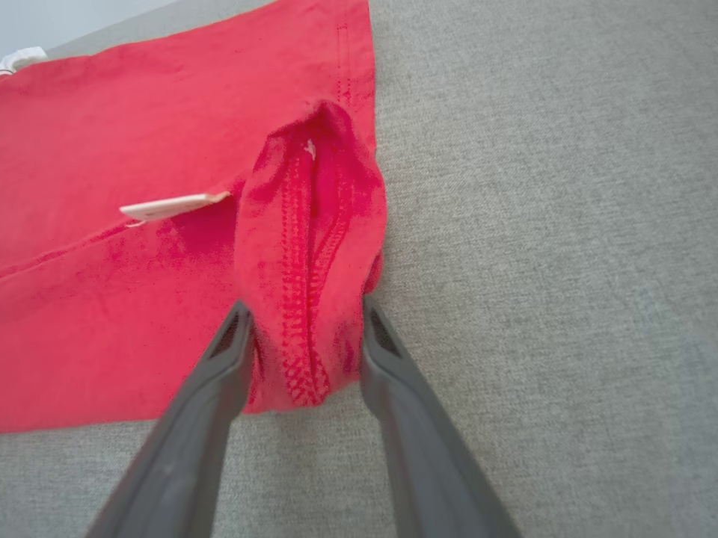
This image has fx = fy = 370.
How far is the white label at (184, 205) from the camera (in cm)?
14.7
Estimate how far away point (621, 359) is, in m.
0.109
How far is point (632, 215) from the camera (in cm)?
12.3
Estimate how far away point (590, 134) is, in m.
0.139
